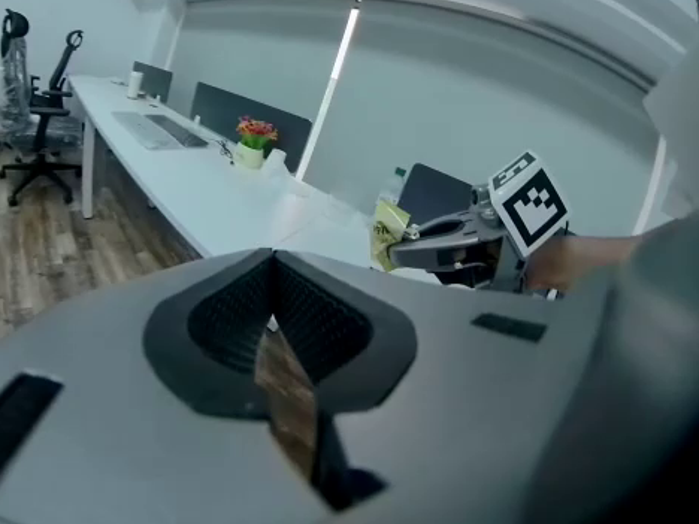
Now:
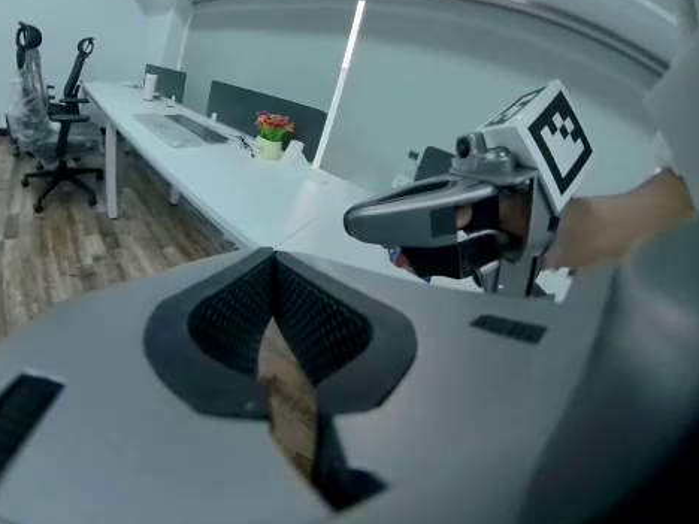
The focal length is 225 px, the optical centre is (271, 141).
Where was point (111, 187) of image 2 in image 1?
[87, 185]
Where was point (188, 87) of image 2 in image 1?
[174, 87]
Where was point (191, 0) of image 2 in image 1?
[185, 0]
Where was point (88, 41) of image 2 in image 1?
[77, 33]
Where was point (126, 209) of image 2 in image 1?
[102, 209]
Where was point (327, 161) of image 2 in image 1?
[311, 173]
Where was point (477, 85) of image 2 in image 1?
[469, 101]
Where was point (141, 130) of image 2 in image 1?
[117, 129]
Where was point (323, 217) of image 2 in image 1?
[299, 234]
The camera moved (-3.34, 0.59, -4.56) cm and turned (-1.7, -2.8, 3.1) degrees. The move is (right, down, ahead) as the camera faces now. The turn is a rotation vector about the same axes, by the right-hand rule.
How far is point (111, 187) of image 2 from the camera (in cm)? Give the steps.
Match in image 1: (87, 185)
Lens distortion: too large to triangulate
Depth by eye ≈ 125.0 cm
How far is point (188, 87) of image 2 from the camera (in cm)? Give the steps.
Match in image 1: (174, 87)
Lens distortion: small
Corrected for the turn = (174, 87) rotated by (1.7, 2.8, -3.1) degrees = (183, 86)
Shift in x = 183 − 188 = -5 px, too small to triangulate
Depth by eye ≈ 213.3 cm
